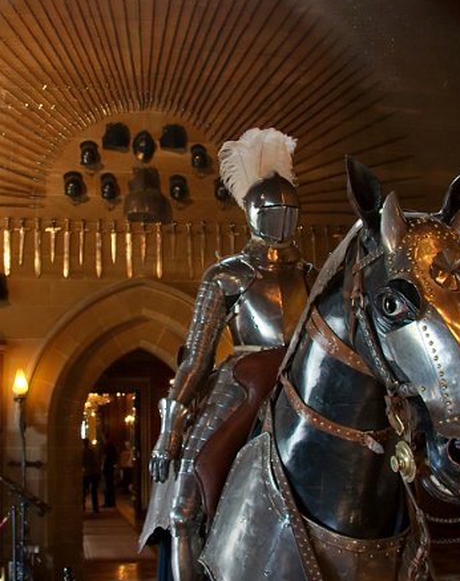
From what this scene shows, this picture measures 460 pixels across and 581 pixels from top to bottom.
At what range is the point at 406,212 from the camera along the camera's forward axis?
5.25 feet

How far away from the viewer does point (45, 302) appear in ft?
23.6

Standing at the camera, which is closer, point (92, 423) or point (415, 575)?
point (415, 575)

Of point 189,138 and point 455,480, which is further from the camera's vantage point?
point 189,138

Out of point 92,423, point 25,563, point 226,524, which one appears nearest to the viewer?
point 226,524

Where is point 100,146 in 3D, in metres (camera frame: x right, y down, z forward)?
(-1.33, -1.47, 7.53)

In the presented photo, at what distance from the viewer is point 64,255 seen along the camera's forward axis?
23.8 feet

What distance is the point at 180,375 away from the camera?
2465 mm

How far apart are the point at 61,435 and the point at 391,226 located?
6248mm

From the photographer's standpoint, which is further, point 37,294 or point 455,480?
point 37,294

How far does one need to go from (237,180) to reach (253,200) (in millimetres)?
406

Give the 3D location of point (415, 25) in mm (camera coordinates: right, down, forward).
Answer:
(2210, -3146, 8812)

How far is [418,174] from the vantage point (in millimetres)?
8222

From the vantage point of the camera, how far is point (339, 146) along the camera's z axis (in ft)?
26.4

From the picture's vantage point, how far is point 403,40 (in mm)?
8691

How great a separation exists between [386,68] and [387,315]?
7.69 metres

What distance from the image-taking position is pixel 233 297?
8.60 feet

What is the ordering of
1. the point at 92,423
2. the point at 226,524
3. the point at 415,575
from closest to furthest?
the point at 415,575 < the point at 226,524 < the point at 92,423

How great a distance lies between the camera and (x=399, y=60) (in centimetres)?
858

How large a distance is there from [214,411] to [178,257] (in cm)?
527

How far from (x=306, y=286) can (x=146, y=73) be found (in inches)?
221

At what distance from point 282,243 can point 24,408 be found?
4.84 metres

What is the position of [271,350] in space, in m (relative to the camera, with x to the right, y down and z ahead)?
(0.14, 0.20, 2.37)
